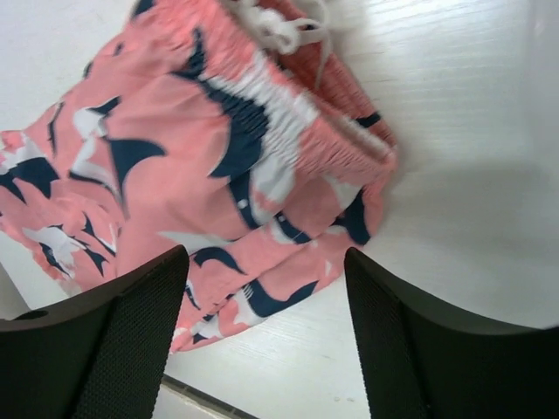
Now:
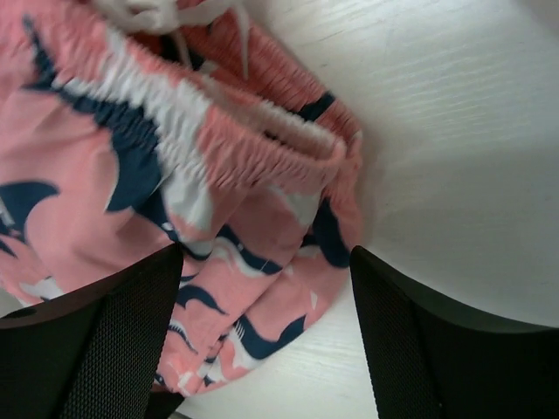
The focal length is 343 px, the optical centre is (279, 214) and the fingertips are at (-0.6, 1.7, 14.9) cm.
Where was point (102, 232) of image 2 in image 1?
[197, 192]
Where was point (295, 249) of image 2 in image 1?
[326, 226]
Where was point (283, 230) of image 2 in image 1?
[323, 210]
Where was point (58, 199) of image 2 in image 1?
[163, 159]
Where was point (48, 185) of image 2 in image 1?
[158, 147]
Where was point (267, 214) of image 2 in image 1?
[314, 195]
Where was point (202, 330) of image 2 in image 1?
[214, 287]
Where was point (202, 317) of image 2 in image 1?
[218, 275]
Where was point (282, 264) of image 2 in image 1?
[312, 236]
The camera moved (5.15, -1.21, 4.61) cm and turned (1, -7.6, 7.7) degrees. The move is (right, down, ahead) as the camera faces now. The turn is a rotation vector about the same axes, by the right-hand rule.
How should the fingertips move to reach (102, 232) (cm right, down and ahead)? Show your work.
Same point in image 1: (197, 192)
Lens distortion: small
Without the rotation = (197, 192) rotated by (-1, 7.6, -7.7) degrees = (242, 206)
Shift in x = 242 - 102 = 140 px
Pixels from centre = 242 - 279 = -37 px
Depth = (focal length · move right - pixels from centre · move ahead) / shift = (343 · 5.15 - (-37) · 4.61) / 140 = (1766.45 - (-170.57)) / 140 = 1937.02 / 140 = 13.8 cm
Right of the camera = (x - centre x) · depth / focal length = (102 - 279) · 13.8 / 343 = -7.1 cm
Down from the camera = (y - centre y) · depth / focal length = (232 - 214) · 13.8 / 343 = 0.7 cm
From the fingertips = (right, down, depth) - fingertips = (-7.1, 0.7, 13.8) - (-0.6, 1.7, 14.9) = (-6.5, -1.0, -1.1) cm
Between the fingers? no
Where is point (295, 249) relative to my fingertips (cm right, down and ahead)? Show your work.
Same point in image 1: (326, 226)
Lens distortion: small
Without the rotation = (326, 226) rotated by (-1, 7.6, -7.7) degrees = (375, 223)
Shift in x = 375 - 295 = 80 px
Pixels from centre = 375 - 279 = 96 px
Depth = (focal length · move right - pixels from centre · move ahead) / shift = (343 · 5.15 - 96 · 4.61) / 80 = (1766.45 - 442.56) / 80 = 1323.89 / 80 = 16.5 cm
Right of the camera = (x - centre x) · depth / focal length = (295 - 279) · 16.5 / 343 = 0.8 cm
Down from the camera = (y - centre y) · depth / focal length = (249 - 214) · 16.5 / 343 = 1.7 cm
From the fingertips = (right, down, depth) - fingertips = (0.8, 1.7, 16.5) - (-0.6, 1.7, 14.9) = (1.4, 0.0, 1.6) cm
Between the fingers? maybe
